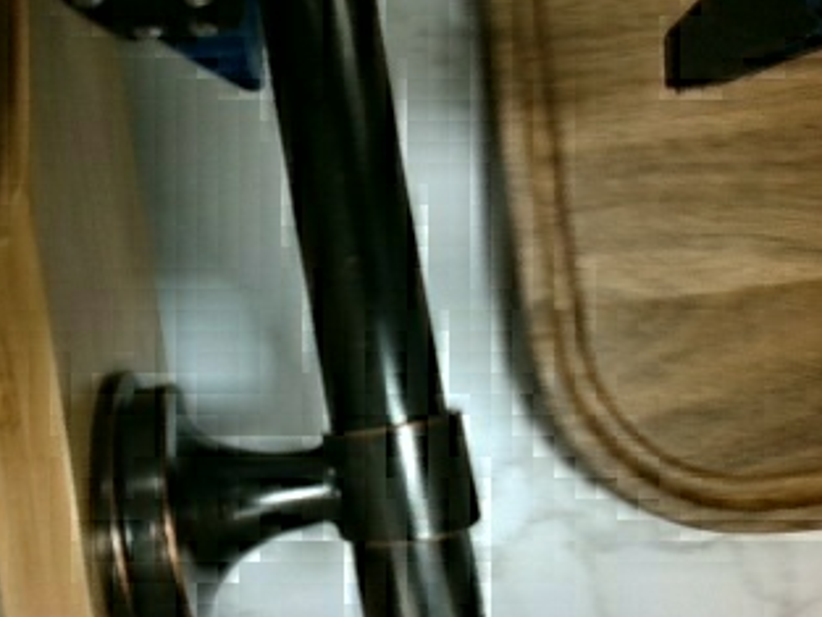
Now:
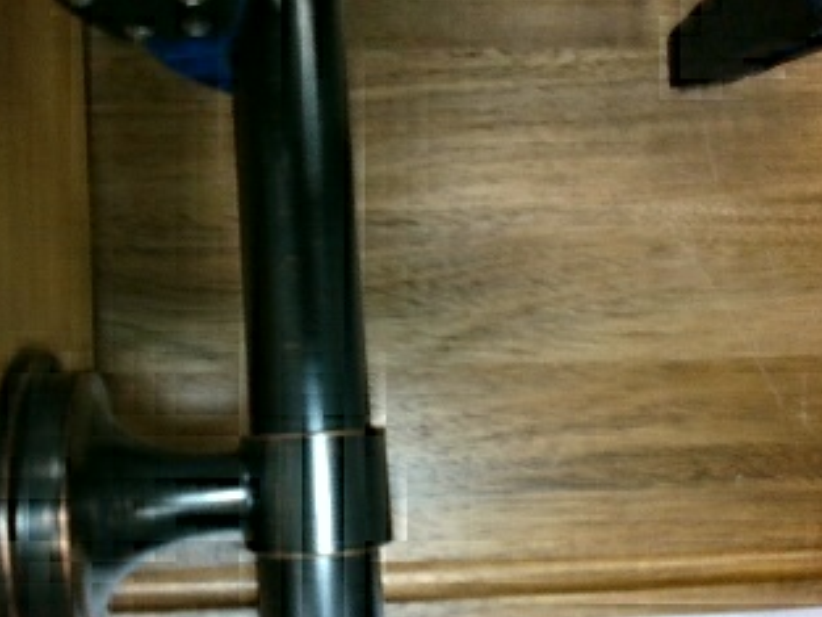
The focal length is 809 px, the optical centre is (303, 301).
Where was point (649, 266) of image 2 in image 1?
out of view
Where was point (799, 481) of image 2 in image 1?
out of view
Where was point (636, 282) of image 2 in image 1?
out of view
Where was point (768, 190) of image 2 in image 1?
out of view
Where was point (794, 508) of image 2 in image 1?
out of view
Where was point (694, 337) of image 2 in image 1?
out of view
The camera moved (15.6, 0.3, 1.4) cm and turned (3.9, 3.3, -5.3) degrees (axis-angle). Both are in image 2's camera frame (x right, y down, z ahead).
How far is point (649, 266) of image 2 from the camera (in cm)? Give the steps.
In image 1: out of view, so can't triangulate
Depth by eye ≈ 22.0 cm
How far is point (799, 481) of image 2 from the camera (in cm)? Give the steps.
In image 1: out of view, so can't triangulate
Depth by eye ≈ 21.7 cm
